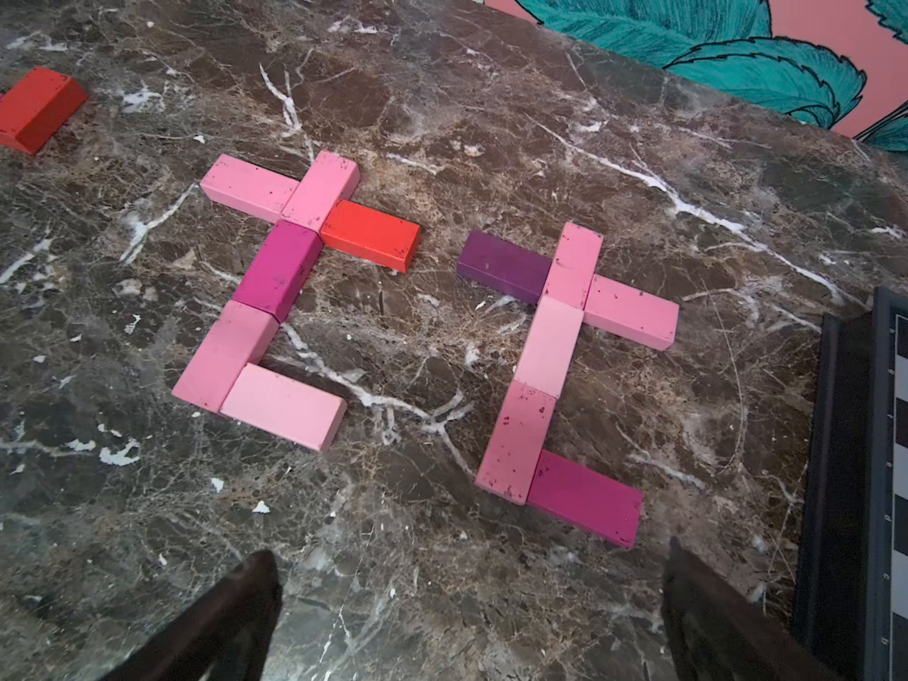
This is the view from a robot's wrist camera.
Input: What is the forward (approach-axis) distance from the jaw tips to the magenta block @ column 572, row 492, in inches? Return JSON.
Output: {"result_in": 4}
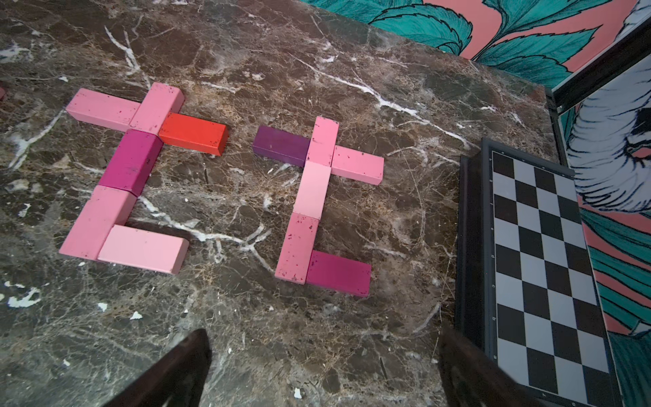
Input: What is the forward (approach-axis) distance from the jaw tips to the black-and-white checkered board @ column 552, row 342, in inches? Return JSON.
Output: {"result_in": 3}
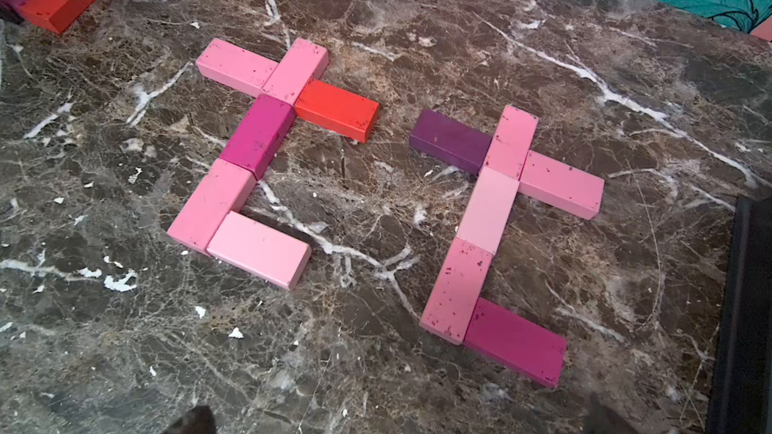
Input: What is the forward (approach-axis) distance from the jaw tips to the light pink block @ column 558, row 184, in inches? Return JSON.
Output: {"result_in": 8}
